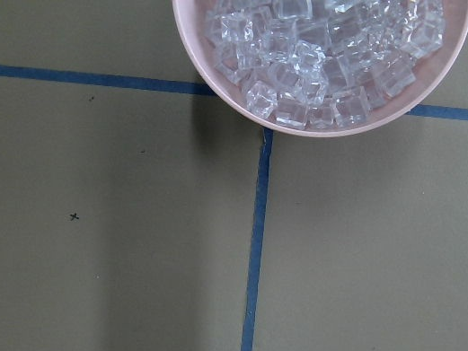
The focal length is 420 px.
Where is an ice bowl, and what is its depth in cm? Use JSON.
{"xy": [324, 54], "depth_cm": 31.1}
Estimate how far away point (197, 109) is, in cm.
37.3
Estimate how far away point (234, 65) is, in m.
0.322
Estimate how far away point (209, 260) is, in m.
0.379
